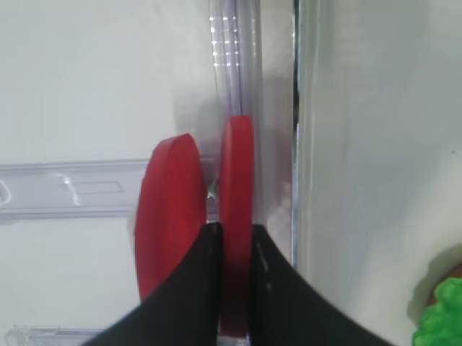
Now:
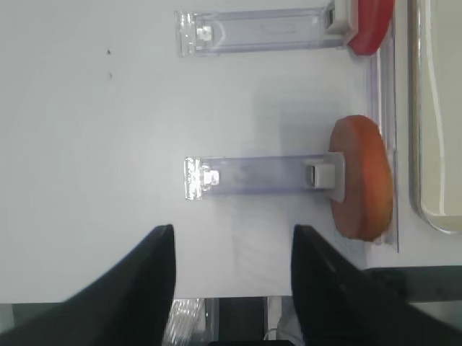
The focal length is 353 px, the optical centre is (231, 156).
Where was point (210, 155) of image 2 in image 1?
[42, 325]
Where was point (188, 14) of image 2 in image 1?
out of view
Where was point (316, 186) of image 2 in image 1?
out of view
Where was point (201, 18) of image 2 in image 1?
out of view
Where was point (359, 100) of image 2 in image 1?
hidden
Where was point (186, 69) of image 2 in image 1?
out of view
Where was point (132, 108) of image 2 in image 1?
out of view
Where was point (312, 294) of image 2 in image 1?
on the gripper
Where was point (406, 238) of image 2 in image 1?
out of view
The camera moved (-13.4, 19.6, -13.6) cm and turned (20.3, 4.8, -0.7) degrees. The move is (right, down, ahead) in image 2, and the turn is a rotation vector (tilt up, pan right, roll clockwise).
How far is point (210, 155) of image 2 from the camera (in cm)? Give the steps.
In image 1: (42, 325)
Lens distortion: small
Without the rotation = (42, 325) rotated by (-20.3, -4.8, 0.7) degrees = (-69, 536)
Shift in y = 536 − 155 = 381 px
Pixels from centre = 536 − 156 = 380 px
Depth = (focal length × move down − pixels from centre × move ahead) / shift = (353 × 19.6 − 380 × (-13.6)) / 381 = (6918.8 − (-5168)) / 381 = 12086.8 / 381 = 31.7 cm
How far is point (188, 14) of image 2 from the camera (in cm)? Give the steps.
In image 1: out of view, so can't triangulate
Depth ≈ 31.1 cm
